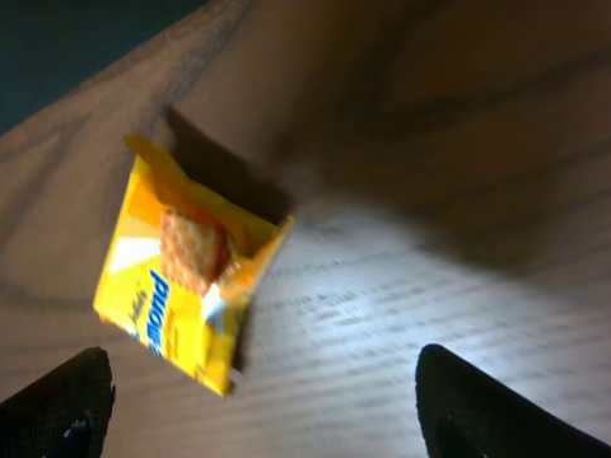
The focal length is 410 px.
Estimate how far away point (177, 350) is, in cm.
13.1
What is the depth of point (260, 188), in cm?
13.7
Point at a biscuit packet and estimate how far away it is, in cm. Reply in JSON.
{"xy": [192, 247], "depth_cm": 11.7}
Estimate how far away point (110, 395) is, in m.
0.097
